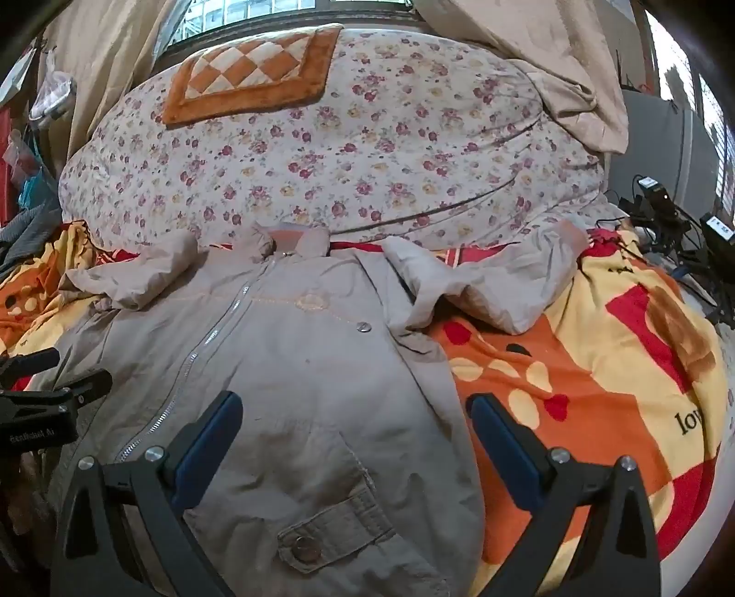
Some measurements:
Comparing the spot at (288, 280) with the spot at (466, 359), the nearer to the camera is the spot at (466, 359).
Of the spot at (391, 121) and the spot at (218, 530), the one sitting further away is the spot at (391, 121).
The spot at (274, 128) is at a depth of 47.8 centimeters.
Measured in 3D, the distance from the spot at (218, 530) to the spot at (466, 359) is 23.1 centimeters.
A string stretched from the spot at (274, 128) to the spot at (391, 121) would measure 24.0 centimeters.
